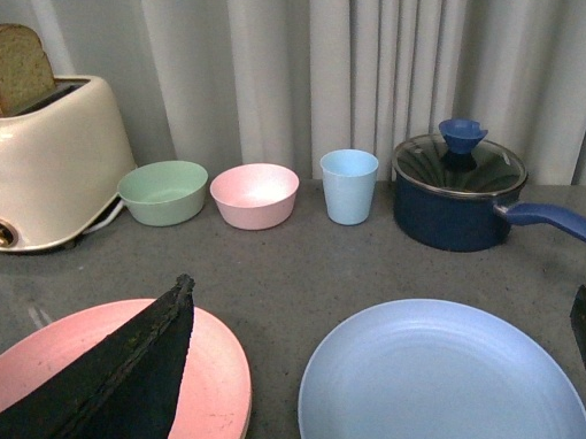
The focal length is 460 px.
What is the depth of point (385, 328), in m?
0.437
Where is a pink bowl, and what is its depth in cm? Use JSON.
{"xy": [254, 195], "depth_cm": 66.3}
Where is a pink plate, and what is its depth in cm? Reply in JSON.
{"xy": [215, 374], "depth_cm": 38.6}
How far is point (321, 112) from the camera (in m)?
0.672
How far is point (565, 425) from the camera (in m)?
0.351
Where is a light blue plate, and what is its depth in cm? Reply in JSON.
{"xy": [445, 391], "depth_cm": 39.1}
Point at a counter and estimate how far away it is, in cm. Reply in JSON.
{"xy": [318, 259], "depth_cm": 55.5}
